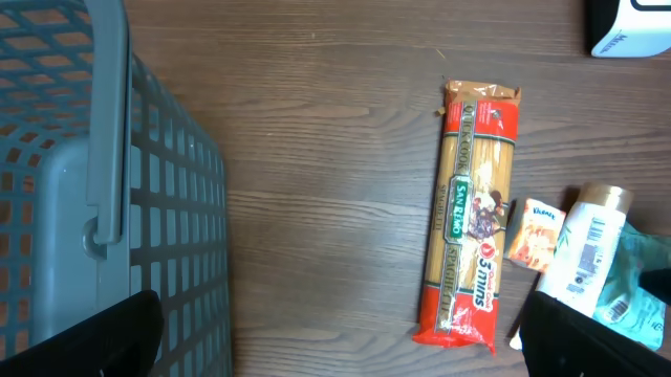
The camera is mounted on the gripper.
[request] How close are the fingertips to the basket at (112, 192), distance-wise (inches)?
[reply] It measures 4.9 inches.
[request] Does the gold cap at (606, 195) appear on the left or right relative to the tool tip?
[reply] Looks like right.
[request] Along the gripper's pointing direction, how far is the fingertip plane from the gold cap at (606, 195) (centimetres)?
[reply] Roughly 26.0 centimetres ahead of the tips.
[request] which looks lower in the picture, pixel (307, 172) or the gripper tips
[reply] In the picture, the gripper tips appear lower than pixel (307, 172).
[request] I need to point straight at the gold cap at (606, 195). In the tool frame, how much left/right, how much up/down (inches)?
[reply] Move the gripper 11.7 inches to the right and 3.8 inches down.
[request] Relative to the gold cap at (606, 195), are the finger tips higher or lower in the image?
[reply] The finger tips are lower in the image.
